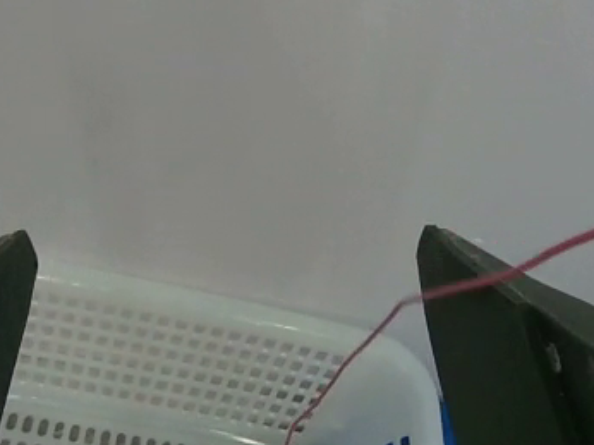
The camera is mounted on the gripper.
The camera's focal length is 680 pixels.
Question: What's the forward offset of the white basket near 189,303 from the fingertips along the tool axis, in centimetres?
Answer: It's 9.8 cm.

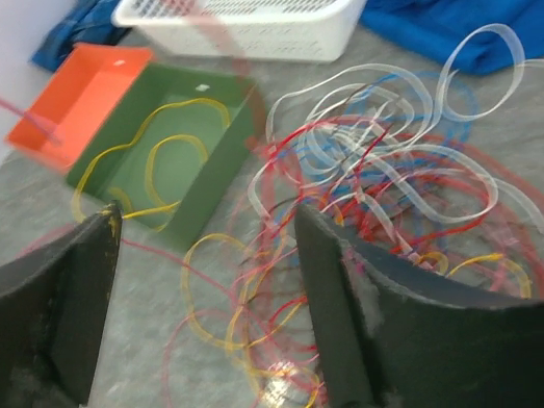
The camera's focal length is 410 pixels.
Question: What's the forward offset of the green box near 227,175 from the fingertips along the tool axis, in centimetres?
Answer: It's 19.6 cm.

